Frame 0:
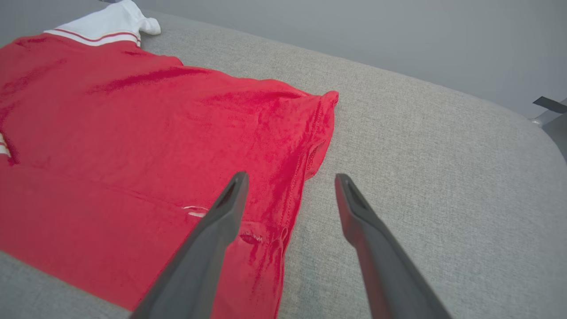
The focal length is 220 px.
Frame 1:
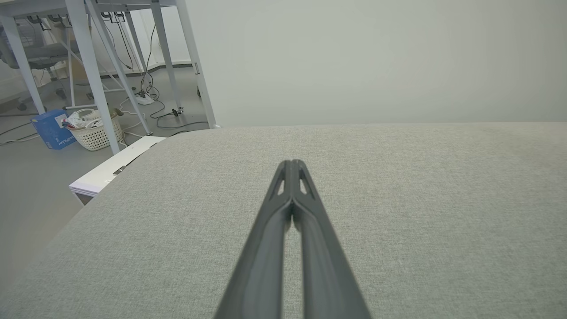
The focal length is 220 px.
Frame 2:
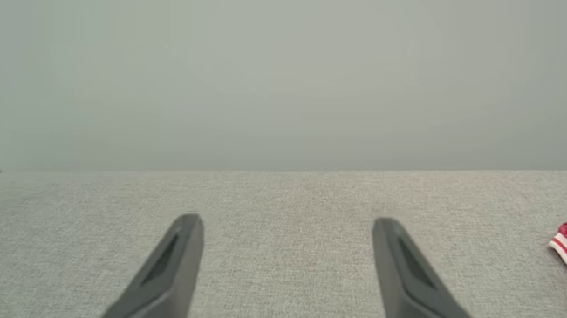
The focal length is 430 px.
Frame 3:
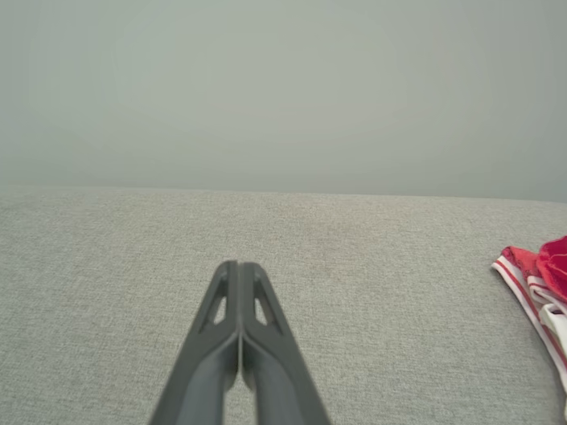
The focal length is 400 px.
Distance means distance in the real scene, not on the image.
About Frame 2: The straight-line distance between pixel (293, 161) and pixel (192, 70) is 8.3 inches.
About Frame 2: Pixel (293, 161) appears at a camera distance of 27.5 inches.
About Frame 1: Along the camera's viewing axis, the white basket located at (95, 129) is 45.5 inches out.
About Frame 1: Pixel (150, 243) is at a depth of 9.7 inches.
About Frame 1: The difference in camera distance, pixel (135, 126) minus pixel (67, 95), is -27.0 inches.
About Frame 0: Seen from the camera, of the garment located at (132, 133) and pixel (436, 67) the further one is pixel (436, 67).
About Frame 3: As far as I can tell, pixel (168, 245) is 13.4 inches from the camera.
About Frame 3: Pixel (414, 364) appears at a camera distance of 9.6 inches.
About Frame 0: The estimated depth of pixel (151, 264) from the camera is 6.5 inches.
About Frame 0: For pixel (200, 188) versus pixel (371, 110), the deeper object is pixel (371, 110).
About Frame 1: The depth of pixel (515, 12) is 18.9 inches.
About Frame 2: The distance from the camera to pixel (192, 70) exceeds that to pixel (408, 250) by 22.3 inches.
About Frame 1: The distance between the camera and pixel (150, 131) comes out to 52.7 inches.
